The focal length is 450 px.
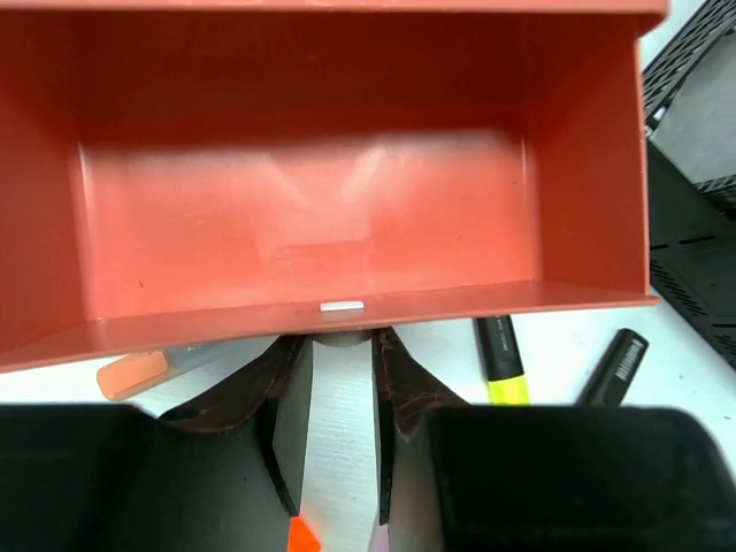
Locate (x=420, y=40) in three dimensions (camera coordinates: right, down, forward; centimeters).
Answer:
(2.0, -7.7, 14.5)

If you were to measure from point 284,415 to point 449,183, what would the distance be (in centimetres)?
12.8

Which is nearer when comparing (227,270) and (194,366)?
(227,270)

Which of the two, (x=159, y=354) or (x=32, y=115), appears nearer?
(x=32, y=115)

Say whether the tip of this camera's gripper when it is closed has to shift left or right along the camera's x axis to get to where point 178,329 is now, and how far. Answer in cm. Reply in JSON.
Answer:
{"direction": "left", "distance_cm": 5.0}

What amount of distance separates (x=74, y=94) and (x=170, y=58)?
0.120 ft

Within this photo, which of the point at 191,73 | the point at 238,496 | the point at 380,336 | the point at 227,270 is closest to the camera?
the point at 238,496

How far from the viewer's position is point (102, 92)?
15.2 centimetres

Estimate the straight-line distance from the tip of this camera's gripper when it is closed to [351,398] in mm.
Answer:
181

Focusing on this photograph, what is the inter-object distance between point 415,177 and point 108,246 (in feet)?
0.394

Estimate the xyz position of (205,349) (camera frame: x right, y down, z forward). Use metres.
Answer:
(-0.101, 0.045, 0.296)

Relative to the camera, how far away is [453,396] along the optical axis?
0.085 m

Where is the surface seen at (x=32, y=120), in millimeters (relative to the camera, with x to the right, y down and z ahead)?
(-98, -48, 134)

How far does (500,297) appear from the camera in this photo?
155 millimetres

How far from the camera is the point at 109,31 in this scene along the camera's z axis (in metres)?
0.125

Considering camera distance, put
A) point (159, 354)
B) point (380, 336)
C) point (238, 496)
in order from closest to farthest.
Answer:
point (238, 496)
point (380, 336)
point (159, 354)

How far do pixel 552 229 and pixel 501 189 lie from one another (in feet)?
0.087

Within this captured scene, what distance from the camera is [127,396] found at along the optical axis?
0.941ft

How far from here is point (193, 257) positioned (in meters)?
0.169

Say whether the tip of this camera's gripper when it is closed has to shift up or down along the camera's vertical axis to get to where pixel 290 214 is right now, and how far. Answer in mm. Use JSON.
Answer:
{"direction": "up", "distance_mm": 42}

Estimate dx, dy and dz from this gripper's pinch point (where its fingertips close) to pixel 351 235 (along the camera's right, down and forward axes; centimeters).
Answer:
(0.2, -3.5, 3.1)

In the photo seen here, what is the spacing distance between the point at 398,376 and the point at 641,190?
101 millimetres

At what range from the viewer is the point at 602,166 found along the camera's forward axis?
5.98 inches

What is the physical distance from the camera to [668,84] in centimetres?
28.7

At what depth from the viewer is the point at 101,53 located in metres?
0.136

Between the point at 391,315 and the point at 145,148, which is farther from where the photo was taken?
the point at 145,148

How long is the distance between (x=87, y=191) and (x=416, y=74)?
12.7 cm
